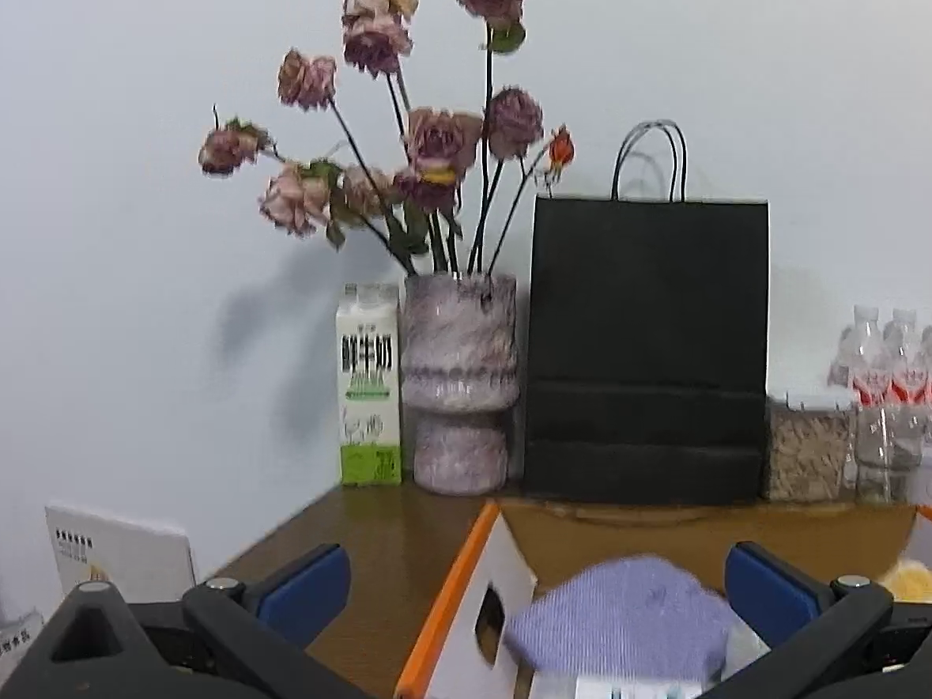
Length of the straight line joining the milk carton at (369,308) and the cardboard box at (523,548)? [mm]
375 millimeters
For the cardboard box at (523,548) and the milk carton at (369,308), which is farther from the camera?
The milk carton
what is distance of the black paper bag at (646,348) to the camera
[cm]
61.6 centimeters
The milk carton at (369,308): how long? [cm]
23.6 centimeters
